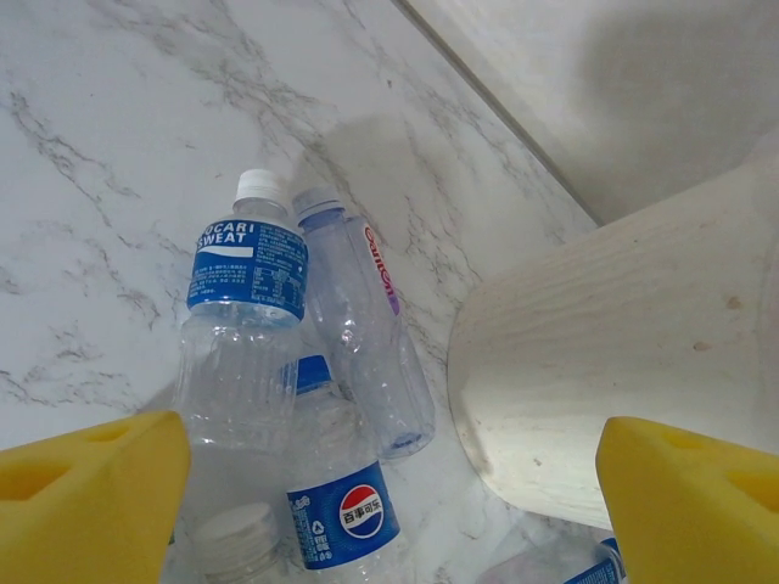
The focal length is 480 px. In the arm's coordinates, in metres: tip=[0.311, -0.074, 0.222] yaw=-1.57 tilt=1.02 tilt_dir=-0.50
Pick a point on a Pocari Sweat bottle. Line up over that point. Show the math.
Pocari Sweat bottle: at (244, 316)
Going straight down, the gripper lands at: (152, 440)
Error right in the picture: about 0.023 m
Error up in the picture: about 0.062 m
Picture right, in the arm's axes = (cos(yaw), sin(yaw)) = (cos(-1.57), sin(-1.57)) = (0.001, -1.000)
Picture up, in the arm's axes = (-sin(yaw), cos(yaw)) = (1.000, 0.001)
Move = error right * picture right + error up * picture up = 0.023 * (0.001, -1.000) + 0.062 * (1.000, 0.001) = (0.062, -0.023) m
New position = tip + move = (0.311, -0.074) + (0.062, -0.023) = (0.373, -0.097) m
Length of the move = sqrt(0.062^2 + (-0.023)^2) = 0.066 m
Lined up already (within 0.02 m)? 0.066 >= 0.02, so no
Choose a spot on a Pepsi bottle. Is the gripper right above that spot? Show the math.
Pepsi bottle: at (338, 499)
Going straight down, the gripper lands at: (152, 440)
Error right in the picture: about 0.086 m
Error up in the picture: about -0.028 m
Picture right, in the arm's axes = (cos(yaw), sin(yaw)) = (cos(-1.57), sin(-1.57)) = (0.001, -1.000)
Picture up, in the arm's axes = (-sin(yaw), cos(yaw)) = (1.000, 0.001)
Move = error right * picture right + error up * picture up = 0.086 * (0.001, -1.000) + (-0.028) * (1.000, 0.001) = (-0.028, -0.086) m
New position = tip + move = (0.311, -0.074) + (-0.028, -0.086) = (0.283, -0.160) m
Length of the move = sqrt((-0.028)^2 + (-0.086)^2) = 0.090 m
Lined up (within 0.02 m)? 0.090 >= 0.02, so no
